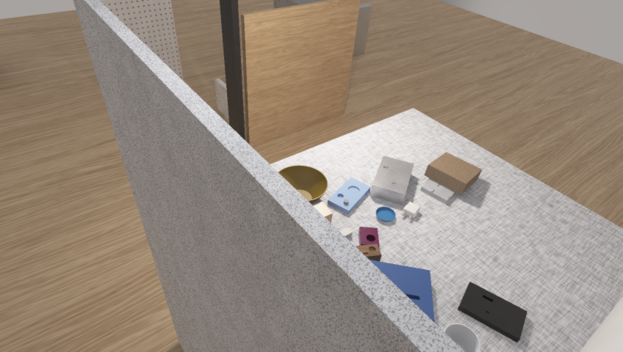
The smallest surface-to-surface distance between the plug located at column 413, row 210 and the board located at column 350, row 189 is 12 cm.
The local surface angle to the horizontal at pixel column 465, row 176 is 8°.
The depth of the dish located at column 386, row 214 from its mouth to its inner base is 1 cm.
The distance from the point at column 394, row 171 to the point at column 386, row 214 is 16 cm.
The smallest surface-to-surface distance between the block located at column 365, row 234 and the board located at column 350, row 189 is 7 cm.
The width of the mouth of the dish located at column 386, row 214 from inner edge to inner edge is 5 cm.
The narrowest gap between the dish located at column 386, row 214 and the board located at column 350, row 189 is 6 cm.
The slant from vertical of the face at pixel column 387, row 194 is 0°.
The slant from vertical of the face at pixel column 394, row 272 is 90°.
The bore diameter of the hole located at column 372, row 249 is 2 cm.
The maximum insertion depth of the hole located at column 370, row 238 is 2 cm.
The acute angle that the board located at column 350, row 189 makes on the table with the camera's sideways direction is 55°.
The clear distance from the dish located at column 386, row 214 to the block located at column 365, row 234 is 5 cm.
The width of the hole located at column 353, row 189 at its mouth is 4 cm.
